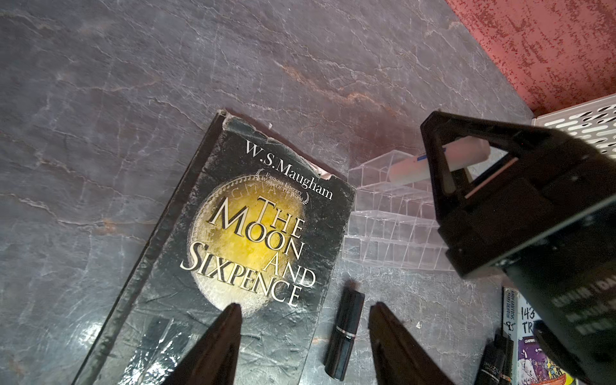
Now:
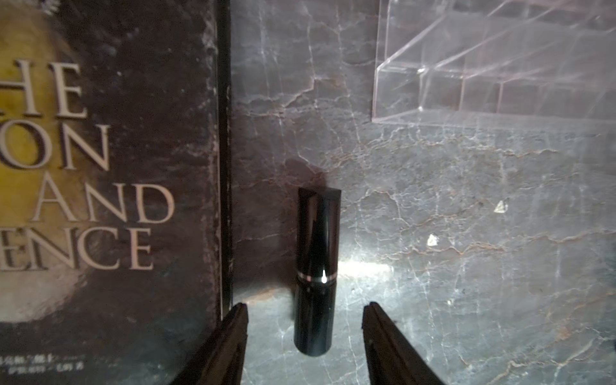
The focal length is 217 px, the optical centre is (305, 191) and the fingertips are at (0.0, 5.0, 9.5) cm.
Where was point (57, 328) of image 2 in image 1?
[245, 325]
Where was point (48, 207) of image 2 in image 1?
[270, 266]
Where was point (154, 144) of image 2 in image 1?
[316, 255]
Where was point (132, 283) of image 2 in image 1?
[284, 311]
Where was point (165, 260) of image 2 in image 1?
[303, 304]
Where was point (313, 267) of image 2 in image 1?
[349, 327]
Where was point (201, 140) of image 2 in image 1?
[332, 259]
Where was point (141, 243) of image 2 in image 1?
[296, 293]
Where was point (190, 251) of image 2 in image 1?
[312, 303]
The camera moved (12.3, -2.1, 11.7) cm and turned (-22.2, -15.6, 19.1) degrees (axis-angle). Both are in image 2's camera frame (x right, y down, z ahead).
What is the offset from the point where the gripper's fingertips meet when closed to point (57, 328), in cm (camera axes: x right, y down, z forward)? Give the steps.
Same point in image 1: (245, 325)
Lens distortion: small
Corrected for the turn = (245, 325) rotated by (22.2, 15.6, -19.1) degrees = (336, 228)
Shift in x = 336 − 57 = 279 px
Pixels from centre = 336 − 305 = 31 px
Depth = (focal length × move right − pixels from centre × move ahead) / shift = (217 × 12.3 − 31 × 11.7) / 279 = (2669.1 − 362.7) / 279 = 2306.4 / 279 = 8.3 cm
Right of the camera ≈ -9.5 cm
Down from the camera ≈ 4.9 cm
Offset = (right, down, depth) − fingertips = (-9.5, 4.9, 8.3) − (0.0, 5.0, 9.5) = (-9.5, -0.1, -1.2) cm
Between the fingers? no
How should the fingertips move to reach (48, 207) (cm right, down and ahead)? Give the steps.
Same point in image 1: (270, 266)
Lens distortion: small
Corrected for the turn = (270, 266) rotated by (22.2, 15.6, -19.1) degrees = (341, 177)
Shift in x = 341 − 48 = 293 px
Pixels from centre = 341 − 305 = 36 px
Depth = (focal length × move right − pixels from centre × move ahead) / shift = (217 × 12.3 − 36 × 11.7) / 293 = (2669.1 − 421.2) / 293 = 2247.9 / 293 = 7.7 cm
Right of the camera = (x − centre x) × depth / focal length = (48 − 305) × 7.7 / 217 = -9.1 cm
Down from the camera = (y − centre y) × depth / focal length = (207 − 191) × 7.7 / 217 = 0.6 cm
Offset = (right, down, depth) − fingertips = (-9.1, 0.6, 7.7) − (0.0, 5.0, 9.5) = (-9.1, -4.4, -1.8) cm
Between the fingers? no
